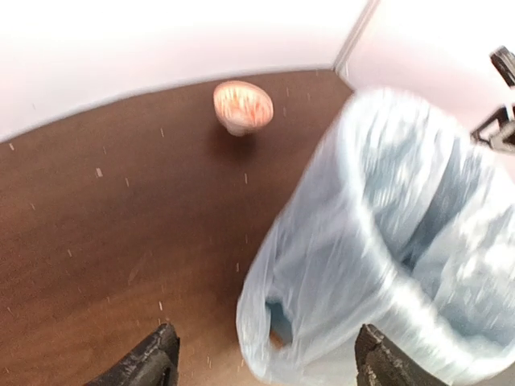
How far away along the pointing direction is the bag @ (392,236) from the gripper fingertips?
17.8cm

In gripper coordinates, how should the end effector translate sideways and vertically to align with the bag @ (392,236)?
right by 14.1cm, down by 6.5cm

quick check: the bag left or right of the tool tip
right

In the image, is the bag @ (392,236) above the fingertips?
yes

